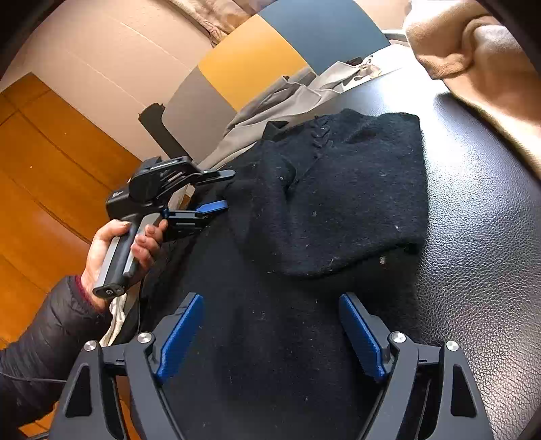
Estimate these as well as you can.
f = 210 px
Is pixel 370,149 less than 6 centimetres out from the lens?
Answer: no
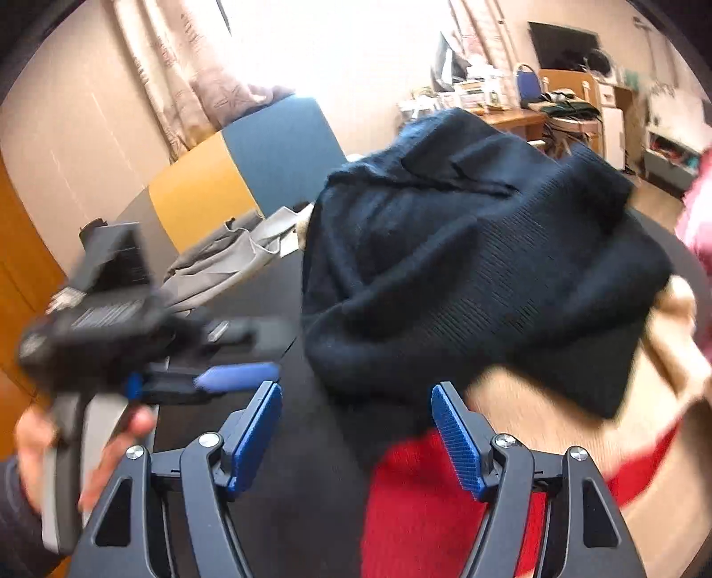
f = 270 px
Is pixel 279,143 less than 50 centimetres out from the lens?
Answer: no
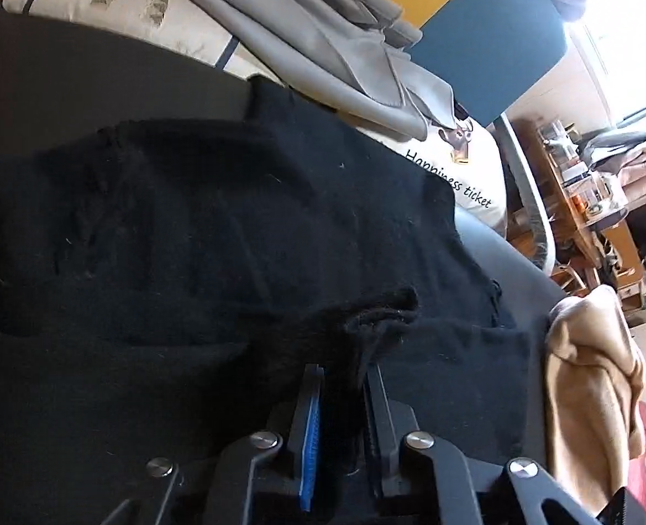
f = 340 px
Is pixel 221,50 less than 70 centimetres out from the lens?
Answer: yes
